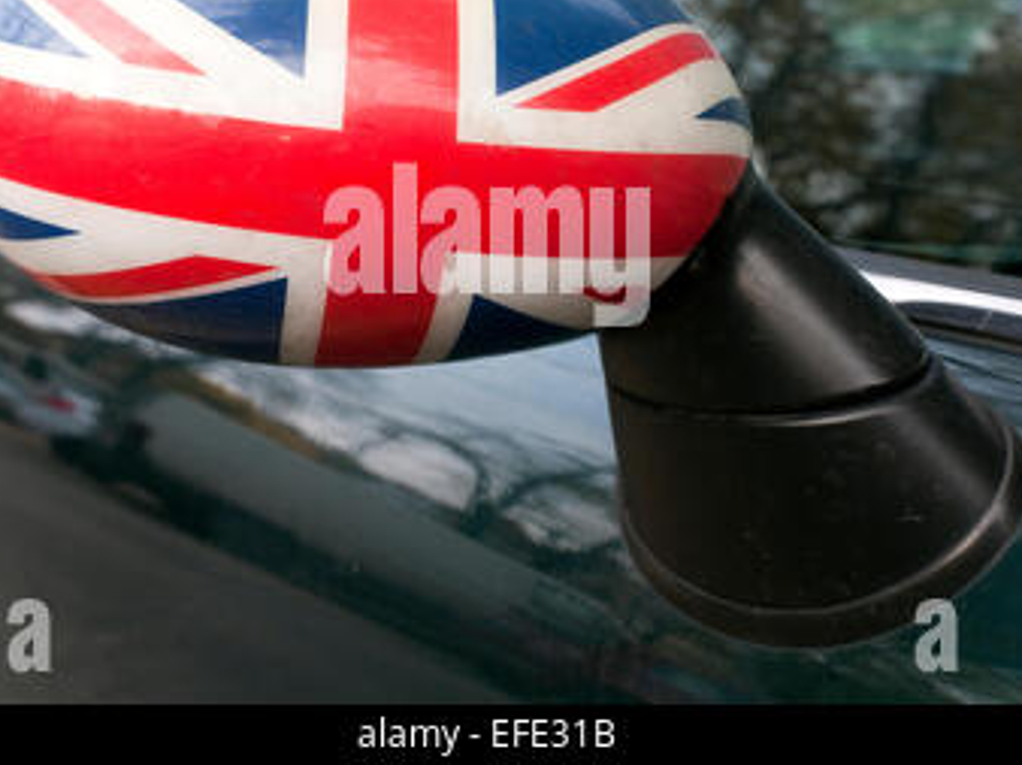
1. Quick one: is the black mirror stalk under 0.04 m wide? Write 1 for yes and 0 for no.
0
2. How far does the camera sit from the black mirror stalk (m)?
0.573 m
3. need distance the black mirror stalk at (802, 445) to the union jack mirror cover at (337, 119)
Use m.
0.159 m
